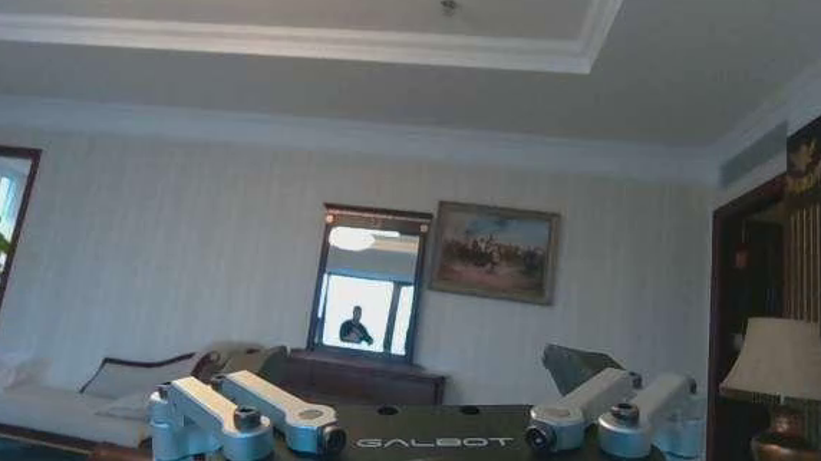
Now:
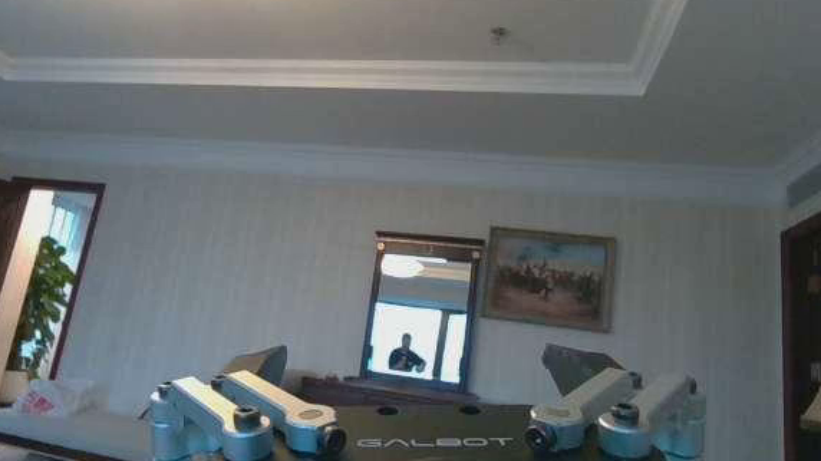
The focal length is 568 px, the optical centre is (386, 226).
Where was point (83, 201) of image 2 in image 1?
[18, 168]
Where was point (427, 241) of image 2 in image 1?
[375, 214]
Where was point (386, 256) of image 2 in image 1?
[336, 228]
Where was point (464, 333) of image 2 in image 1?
[411, 305]
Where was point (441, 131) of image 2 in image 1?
[391, 103]
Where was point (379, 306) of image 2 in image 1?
[329, 279]
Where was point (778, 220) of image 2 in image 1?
[711, 199]
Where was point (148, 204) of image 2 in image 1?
[88, 172]
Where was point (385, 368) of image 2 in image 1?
[336, 340]
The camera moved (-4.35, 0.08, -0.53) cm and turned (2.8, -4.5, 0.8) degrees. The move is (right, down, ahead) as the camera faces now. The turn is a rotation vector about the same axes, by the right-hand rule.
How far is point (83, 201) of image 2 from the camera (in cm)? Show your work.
Match in image 1: (18, 168)
Lens distortion: small
Corrected for the turn = (18, 168) rotated by (-2.8, 4.5, -0.8) degrees = (79, 203)
Shift in x = 79 - 83 = -4 px, too small to triangulate
Depth ~ 473.4 cm
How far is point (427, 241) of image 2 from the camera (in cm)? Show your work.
Match in image 1: (375, 214)
Lens distortion: small
Corrected for the turn = (375, 214) rotated by (-2.8, 4.5, -0.8) degrees = (420, 242)
Shift in x = 420 - 427 = -7 px, too small to triangulate
Depth ~ 384.1 cm
